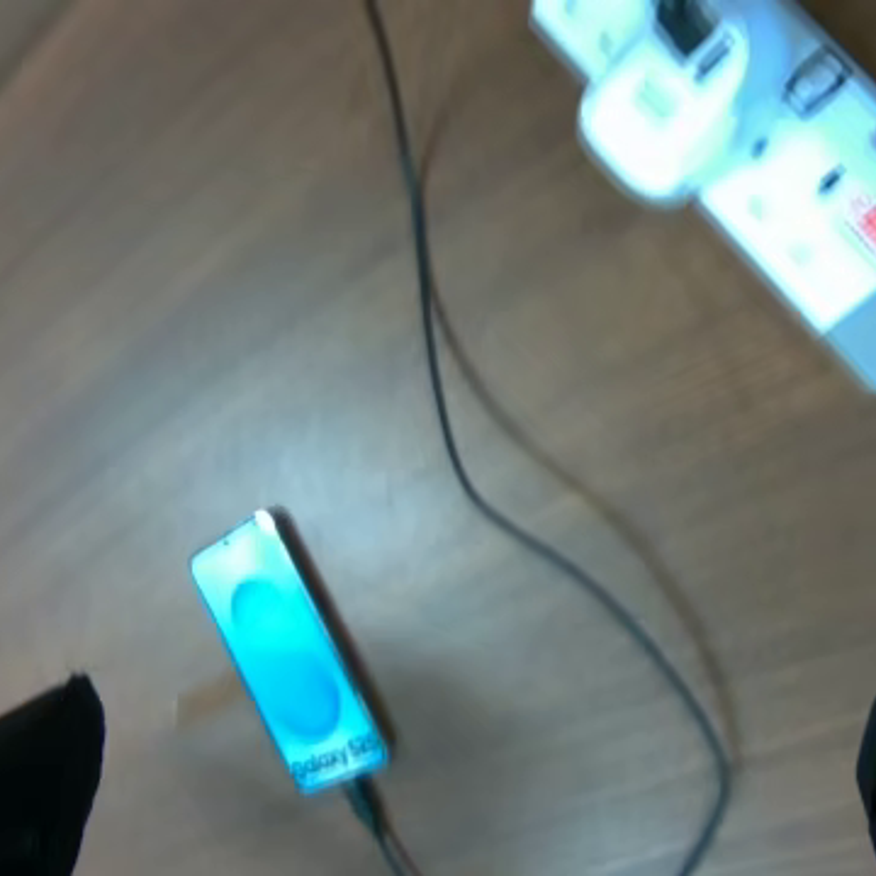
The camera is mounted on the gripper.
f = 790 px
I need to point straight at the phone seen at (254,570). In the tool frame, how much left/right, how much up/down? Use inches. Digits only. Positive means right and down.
[-4.9, 6.7]
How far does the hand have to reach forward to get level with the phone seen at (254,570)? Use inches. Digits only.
11.2
